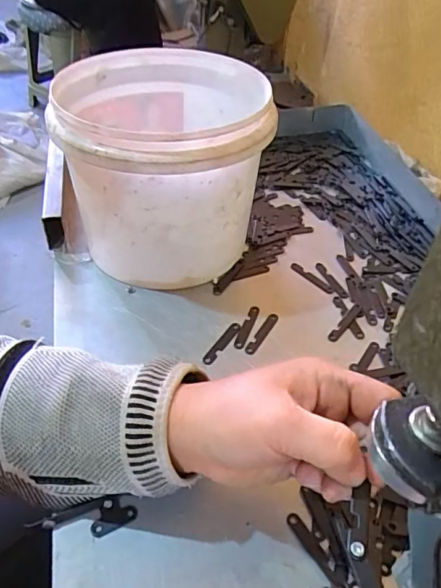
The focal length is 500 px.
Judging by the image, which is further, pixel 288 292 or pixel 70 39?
pixel 70 39

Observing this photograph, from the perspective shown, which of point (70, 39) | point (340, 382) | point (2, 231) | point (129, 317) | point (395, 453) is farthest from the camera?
point (70, 39)

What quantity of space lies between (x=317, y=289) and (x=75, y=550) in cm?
30.0

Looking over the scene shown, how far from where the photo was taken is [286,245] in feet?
1.701

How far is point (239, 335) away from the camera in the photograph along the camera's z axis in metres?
0.425

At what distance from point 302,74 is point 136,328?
2.622 m

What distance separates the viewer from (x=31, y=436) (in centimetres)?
28.0

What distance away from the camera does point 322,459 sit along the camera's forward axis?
223mm

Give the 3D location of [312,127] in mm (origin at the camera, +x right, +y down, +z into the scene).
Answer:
(131, -237, 719)

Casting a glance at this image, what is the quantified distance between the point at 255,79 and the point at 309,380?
306 mm

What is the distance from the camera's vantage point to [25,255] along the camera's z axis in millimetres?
1693

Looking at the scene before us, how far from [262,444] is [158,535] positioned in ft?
0.391

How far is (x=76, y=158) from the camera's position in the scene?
1.240 ft

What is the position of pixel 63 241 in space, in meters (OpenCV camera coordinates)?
(-0.158, -0.053, 0.494)

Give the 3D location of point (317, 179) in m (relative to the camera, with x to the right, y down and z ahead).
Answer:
(0.119, -0.141, 0.617)

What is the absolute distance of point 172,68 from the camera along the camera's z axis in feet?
1.595

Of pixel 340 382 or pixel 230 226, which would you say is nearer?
pixel 340 382

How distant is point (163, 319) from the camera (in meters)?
0.438

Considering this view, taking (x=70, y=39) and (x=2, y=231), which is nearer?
(x=2, y=231)

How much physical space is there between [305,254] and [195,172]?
18.0 centimetres

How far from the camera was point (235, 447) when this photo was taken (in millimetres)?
240

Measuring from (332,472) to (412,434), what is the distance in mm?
118

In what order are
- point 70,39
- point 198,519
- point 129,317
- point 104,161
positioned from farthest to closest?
point 70,39 → point 129,317 → point 104,161 → point 198,519
